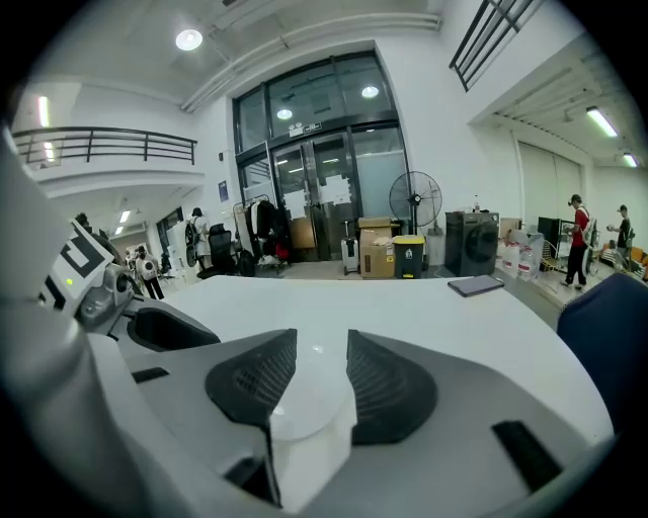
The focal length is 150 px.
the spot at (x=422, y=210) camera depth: 211.0 cm
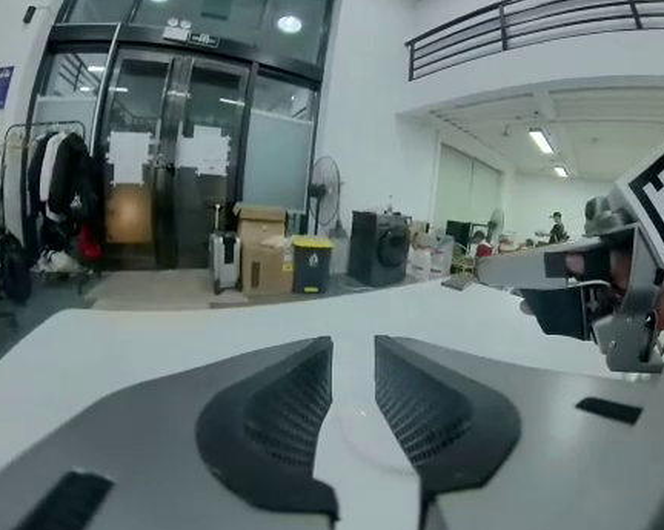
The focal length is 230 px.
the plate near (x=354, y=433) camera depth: 25.1 cm
